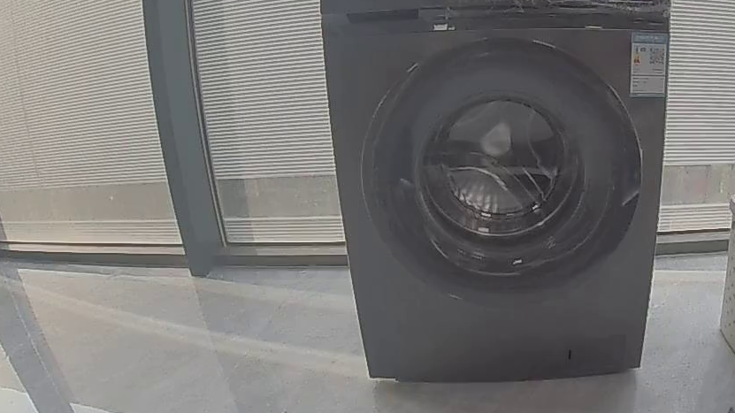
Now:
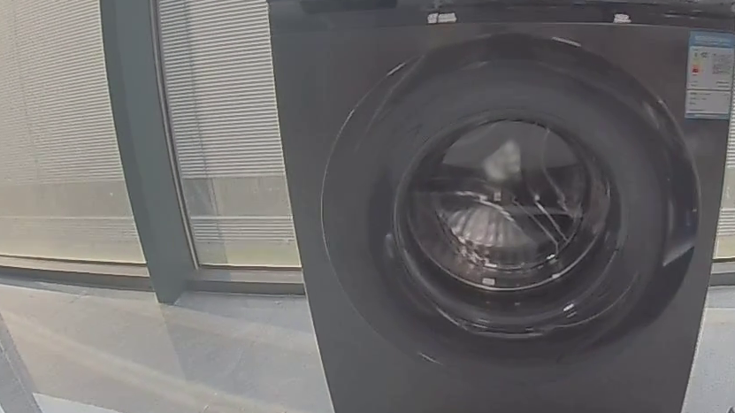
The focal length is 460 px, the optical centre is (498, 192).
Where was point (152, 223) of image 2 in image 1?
[188, 203]
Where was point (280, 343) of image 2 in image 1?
[307, 303]
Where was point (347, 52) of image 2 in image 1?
[380, 52]
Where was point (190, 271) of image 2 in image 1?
[220, 249]
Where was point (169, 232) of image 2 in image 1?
[202, 211]
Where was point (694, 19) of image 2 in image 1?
[636, 23]
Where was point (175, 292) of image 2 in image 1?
[207, 266]
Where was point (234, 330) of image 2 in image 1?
[264, 294]
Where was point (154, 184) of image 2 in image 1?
[189, 169]
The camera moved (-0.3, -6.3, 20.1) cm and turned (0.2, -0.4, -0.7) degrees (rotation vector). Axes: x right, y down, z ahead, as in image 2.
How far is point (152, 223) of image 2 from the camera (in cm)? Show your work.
In image 1: (188, 203)
Lens distortion: too large to triangulate
Depth by eye ≈ 114.7 cm
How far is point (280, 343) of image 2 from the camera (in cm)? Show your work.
In image 1: (307, 303)
Lens distortion: too large to triangulate
Depth by eye ≈ 107.3 cm
